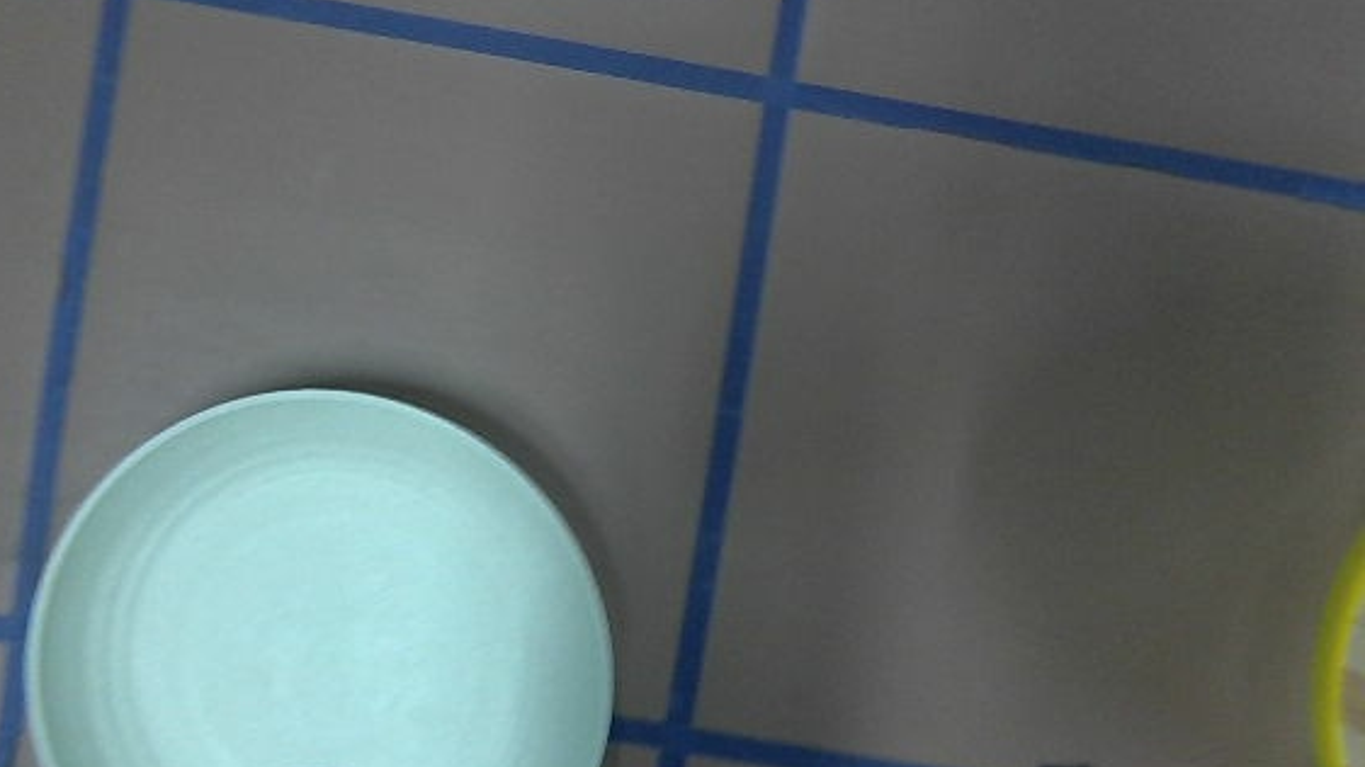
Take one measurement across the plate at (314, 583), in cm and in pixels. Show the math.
True span ≈ 20.1 cm
Edge pixels: (37, 600), (606, 737)
Span in the image = sqrt((606 - 37)^2 + (737 - 600)^2) = 585 px
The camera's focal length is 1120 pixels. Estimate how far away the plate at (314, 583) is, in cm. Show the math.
Depth = focal length * true span / span in the image = 1120 * 20.1 / 585 = 38.5 cm
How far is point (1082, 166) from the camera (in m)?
0.41
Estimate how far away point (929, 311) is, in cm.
41.3
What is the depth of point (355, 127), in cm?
41.1
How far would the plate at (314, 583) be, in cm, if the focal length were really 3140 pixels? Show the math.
Depth = focal length * true span / span in the image = 3140 * 20.1 / 585 = 107.9 cm
